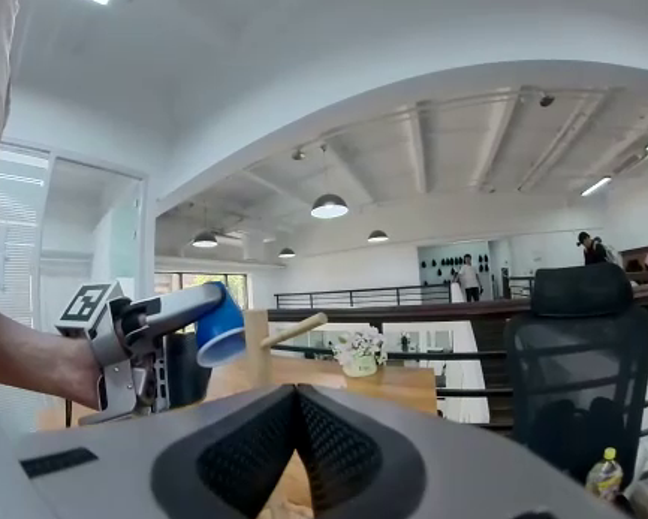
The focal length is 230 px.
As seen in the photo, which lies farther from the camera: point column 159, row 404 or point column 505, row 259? Point column 505, row 259
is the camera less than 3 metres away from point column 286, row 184 No
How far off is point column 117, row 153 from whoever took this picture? 1.62 metres
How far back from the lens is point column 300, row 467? 0.34 metres
